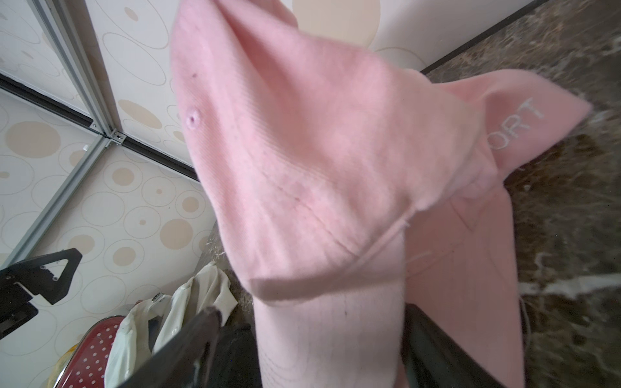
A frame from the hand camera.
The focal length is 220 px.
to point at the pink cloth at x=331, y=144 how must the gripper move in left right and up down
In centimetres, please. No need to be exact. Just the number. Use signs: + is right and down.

+1, -7

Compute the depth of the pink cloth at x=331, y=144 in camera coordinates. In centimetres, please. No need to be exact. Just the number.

7

